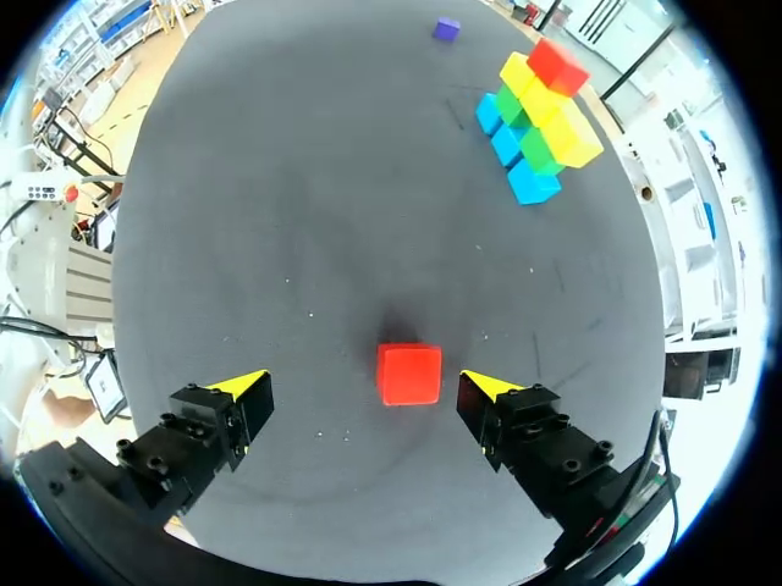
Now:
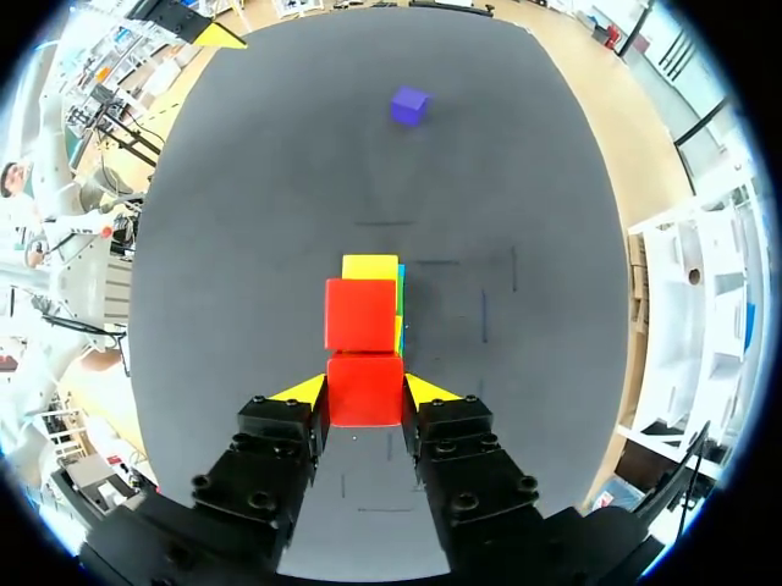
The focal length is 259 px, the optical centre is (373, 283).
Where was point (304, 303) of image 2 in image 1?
[432, 134]
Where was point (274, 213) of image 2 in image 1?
[364, 75]
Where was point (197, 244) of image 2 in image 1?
[256, 109]
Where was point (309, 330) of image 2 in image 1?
[448, 156]
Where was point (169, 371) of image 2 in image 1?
[200, 294]
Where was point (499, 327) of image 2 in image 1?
hidden
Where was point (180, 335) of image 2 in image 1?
[229, 216]
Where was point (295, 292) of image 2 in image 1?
[418, 126]
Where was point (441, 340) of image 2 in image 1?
hidden
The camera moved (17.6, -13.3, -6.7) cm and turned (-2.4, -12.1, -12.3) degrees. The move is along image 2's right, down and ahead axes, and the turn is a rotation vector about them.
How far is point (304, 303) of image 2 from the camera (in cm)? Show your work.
Same point in image 1: (432, 134)
Lens distortion: too large to triangulate
Depth ≈ 23.1 cm
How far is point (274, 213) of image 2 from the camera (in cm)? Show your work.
Same point in image 1: (364, 75)
Lens distortion: too large to triangulate
Depth ≈ 24.4 cm
